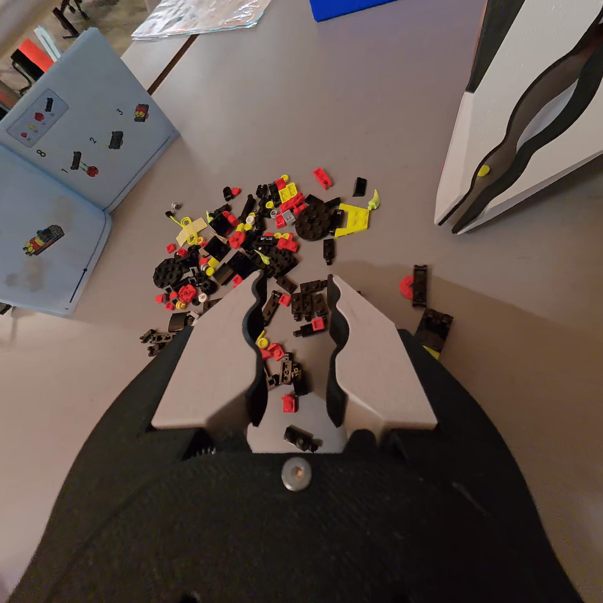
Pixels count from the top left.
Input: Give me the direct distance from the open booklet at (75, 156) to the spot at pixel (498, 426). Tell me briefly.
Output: About 42.0 cm.
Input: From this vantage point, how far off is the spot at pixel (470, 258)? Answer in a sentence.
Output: The spot at pixel (470, 258) sits about 16.6 cm away.
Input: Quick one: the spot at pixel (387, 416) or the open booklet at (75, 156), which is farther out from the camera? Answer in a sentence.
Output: The open booklet at (75, 156), it's more distant.
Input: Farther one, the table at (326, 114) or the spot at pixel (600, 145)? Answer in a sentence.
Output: The table at (326, 114) is further away.
